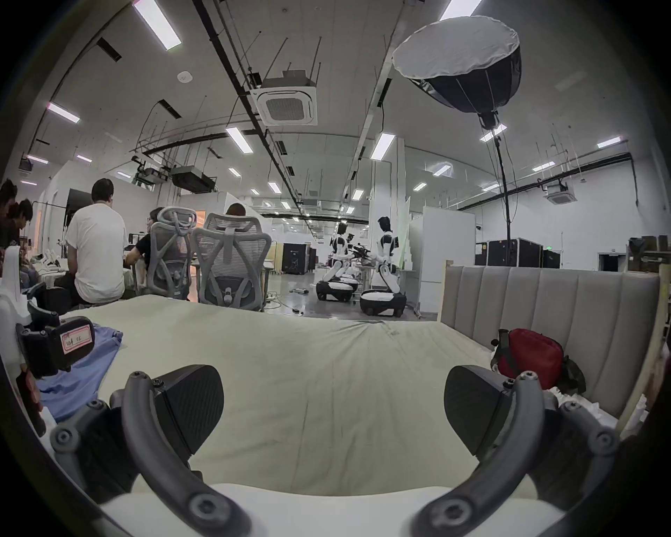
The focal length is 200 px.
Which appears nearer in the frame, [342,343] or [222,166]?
[342,343]

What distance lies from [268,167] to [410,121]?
5033 millimetres

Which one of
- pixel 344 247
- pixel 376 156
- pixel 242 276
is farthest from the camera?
pixel 376 156

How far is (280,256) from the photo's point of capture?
283.33 inches

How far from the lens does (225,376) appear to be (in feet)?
1.381

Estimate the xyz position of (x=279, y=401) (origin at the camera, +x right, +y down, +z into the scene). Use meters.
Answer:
(-0.127, 0.297, 0.371)

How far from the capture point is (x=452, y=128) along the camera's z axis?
164.17 inches

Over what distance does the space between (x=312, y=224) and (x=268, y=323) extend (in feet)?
23.385

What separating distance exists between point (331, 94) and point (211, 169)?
16.562 ft

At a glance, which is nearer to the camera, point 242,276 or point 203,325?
point 203,325

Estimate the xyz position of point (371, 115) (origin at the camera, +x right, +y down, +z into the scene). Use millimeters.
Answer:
(799, -3448, 3561)

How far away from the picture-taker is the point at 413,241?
3402mm

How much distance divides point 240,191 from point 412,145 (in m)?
6.688

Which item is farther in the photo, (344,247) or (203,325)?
(344,247)

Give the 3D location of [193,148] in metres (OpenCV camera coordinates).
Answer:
(-5.042, -4.278, 5.024)

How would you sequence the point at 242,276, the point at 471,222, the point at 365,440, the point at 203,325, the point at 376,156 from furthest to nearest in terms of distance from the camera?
the point at 376,156, the point at 471,222, the point at 242,276, the point at 203,325, the point at 365,440

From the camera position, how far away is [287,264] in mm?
7228

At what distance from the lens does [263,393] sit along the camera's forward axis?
1.286 ft

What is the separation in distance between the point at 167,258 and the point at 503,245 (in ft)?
16.410

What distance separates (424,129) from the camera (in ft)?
14.965

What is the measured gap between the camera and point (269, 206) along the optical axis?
7.601m

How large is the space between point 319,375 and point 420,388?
0.281 meters

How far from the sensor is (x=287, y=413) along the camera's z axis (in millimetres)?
336
